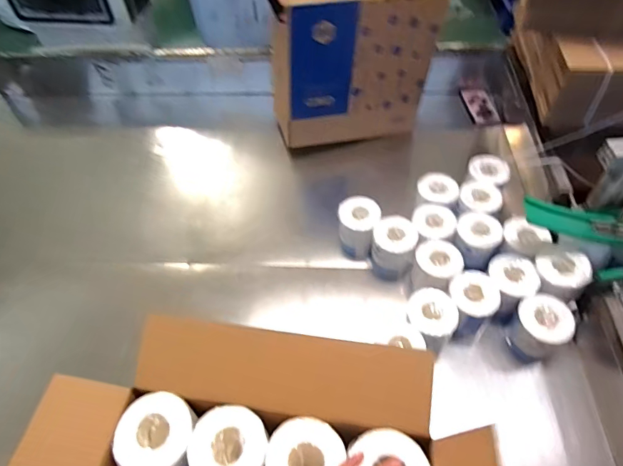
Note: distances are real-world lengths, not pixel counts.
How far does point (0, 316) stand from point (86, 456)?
1142 millimetres

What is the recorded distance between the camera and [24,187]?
4.710ft

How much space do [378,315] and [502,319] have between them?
278 mm

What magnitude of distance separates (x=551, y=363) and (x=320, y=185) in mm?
797

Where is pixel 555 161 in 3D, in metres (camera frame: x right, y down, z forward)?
(0.609, -0.179, 1.081)

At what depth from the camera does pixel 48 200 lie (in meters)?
1.497

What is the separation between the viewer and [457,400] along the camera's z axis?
90.4 centimetres

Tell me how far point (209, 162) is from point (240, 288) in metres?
0.647

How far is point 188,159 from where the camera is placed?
153.0cm

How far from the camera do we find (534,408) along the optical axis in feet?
2.813

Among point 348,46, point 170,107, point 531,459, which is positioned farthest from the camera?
point 170,107

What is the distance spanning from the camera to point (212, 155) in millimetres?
1593

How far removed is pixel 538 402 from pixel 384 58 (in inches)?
35.47

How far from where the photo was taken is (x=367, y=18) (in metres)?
1.056

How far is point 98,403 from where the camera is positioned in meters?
0.547

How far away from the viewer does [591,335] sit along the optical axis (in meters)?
0.932

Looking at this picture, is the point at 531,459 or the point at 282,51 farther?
the point at 282,51

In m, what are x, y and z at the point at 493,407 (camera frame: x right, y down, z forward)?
(0.373, 0.360, 0.881)

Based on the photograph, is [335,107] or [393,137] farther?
[393,137]

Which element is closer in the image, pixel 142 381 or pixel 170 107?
pixel 142 381

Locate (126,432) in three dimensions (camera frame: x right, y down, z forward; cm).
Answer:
(-23.8, 25.8, 54.7)

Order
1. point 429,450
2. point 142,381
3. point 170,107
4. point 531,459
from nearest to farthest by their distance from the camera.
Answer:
point 429,450
point 142,381
point 531,459
point 170,107

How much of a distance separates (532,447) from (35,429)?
0.834 metres
